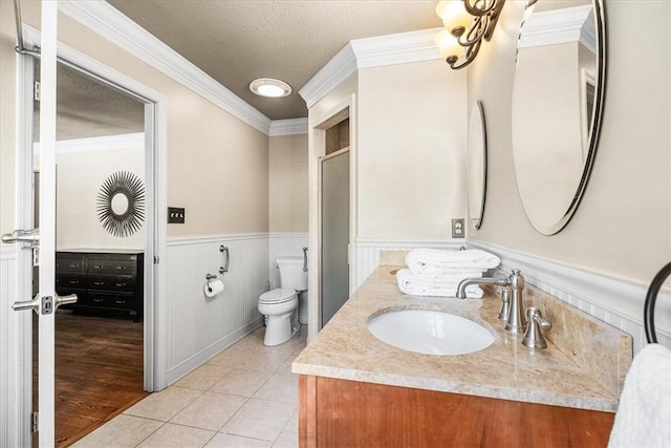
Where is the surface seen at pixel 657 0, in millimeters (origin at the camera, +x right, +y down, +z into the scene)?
(505, -350, 464)

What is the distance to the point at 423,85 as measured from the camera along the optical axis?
190cm

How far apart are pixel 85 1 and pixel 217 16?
2.11 feet

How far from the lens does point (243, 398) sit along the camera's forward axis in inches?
75.6

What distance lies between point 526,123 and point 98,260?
13.9 feet

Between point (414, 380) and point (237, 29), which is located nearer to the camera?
point (414, 380)

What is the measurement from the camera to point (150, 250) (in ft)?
6.70

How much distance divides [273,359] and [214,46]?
240cm

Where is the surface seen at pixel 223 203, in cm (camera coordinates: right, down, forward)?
(-103, -19, 272)

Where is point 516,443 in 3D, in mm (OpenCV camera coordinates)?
(337, 408, 552)

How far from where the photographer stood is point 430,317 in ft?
3.49

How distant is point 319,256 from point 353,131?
110cm

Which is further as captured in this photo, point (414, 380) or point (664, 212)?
point (414, 380)

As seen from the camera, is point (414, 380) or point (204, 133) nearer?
point (414, 380)

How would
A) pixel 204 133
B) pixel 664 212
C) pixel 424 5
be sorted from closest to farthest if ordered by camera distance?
pixel 664 212 < pixel 424 5 < pixel 204 133

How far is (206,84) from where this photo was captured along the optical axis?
2426 millimetres

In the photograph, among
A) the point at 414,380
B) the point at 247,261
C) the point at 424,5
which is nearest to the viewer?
the point at 414,380

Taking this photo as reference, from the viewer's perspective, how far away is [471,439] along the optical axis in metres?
0.57

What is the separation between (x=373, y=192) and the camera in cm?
196

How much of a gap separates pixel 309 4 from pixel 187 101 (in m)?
1.25

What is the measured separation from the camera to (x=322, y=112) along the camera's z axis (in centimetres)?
248

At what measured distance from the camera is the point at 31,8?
134 cm

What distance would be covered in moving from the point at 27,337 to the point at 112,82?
140cm
